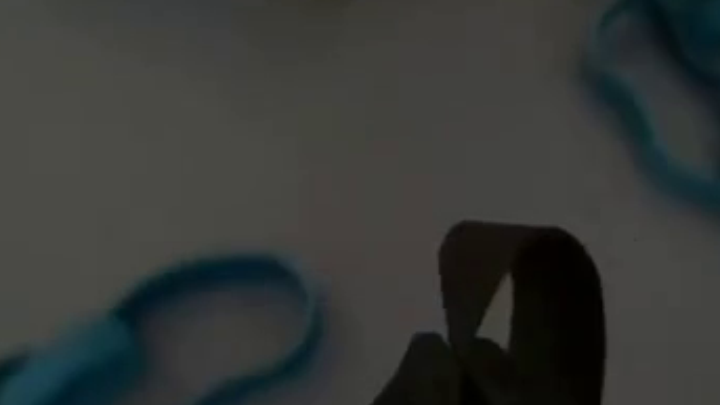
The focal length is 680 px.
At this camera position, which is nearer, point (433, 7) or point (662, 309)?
point (662, 309)

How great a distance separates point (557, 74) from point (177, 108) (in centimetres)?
16.4

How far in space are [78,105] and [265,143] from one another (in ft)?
0.276

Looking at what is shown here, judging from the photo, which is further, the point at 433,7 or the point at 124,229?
the point at 433,7

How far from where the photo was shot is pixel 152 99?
300 millimetres

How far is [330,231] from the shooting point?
25.9 centimetres

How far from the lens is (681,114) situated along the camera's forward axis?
28.0cm

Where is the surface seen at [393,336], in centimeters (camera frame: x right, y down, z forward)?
(1.2, 4.7, 23.5)

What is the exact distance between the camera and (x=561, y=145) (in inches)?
10.87

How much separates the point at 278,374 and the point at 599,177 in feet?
0.478

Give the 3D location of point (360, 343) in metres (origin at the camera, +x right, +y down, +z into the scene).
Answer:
(0.000, 0.049, 0.234)

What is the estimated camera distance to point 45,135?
29.2cm

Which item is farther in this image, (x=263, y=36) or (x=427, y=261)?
(x=263, y=36)

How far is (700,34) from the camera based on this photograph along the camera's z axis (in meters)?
0.284

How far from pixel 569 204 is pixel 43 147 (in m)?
0.214

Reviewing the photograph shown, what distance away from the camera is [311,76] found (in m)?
0.303

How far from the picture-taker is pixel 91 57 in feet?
1.034
